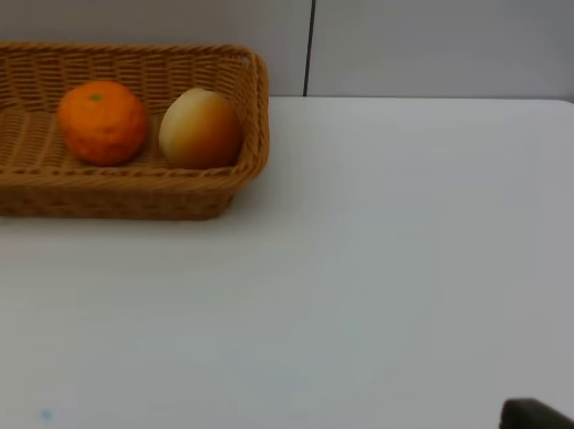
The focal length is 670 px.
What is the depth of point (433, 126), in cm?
65.1
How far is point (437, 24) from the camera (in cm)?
63.0
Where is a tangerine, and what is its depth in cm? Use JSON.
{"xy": [101, 115], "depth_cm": 55.8}
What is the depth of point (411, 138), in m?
0.638
